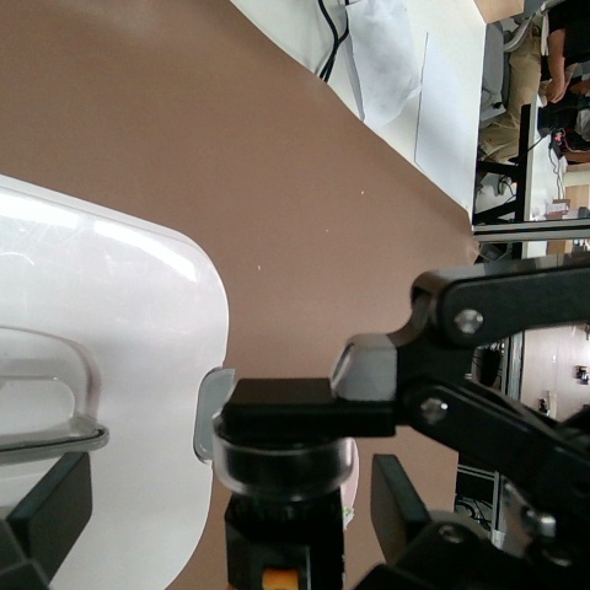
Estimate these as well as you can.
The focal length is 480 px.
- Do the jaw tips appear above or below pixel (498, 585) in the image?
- above
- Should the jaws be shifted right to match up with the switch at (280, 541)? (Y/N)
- Y
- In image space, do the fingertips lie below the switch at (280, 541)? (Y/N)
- N
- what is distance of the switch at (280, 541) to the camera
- 0.149 m
